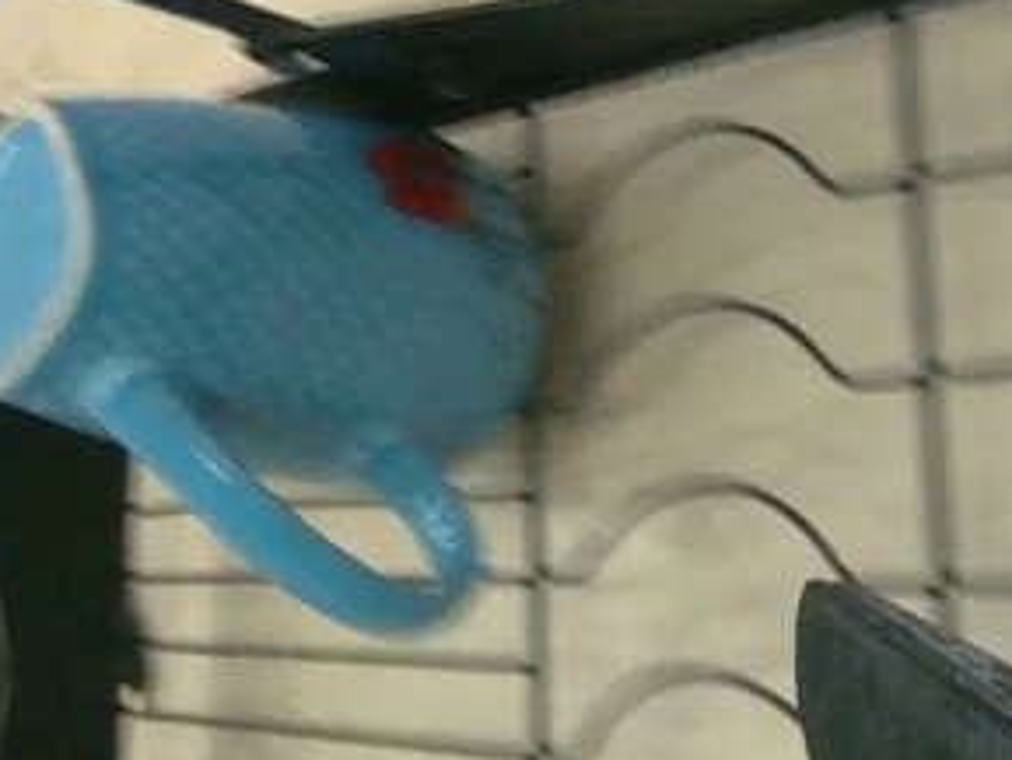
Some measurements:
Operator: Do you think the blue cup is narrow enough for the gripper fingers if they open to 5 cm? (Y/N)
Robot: N
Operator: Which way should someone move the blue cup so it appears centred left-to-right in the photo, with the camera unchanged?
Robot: right
